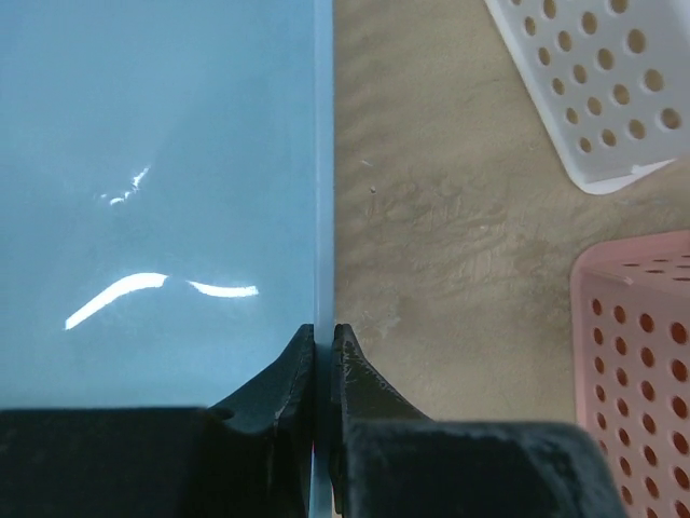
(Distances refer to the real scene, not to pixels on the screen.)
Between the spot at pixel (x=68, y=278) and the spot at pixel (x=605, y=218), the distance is 0.267 metres.
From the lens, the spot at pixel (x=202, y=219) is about 0.198 metres away.
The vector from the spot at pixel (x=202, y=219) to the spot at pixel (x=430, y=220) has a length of 0.111 metres.
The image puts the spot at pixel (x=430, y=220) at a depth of 0.210 metres.
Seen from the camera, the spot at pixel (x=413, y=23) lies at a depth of 0.199 metres.
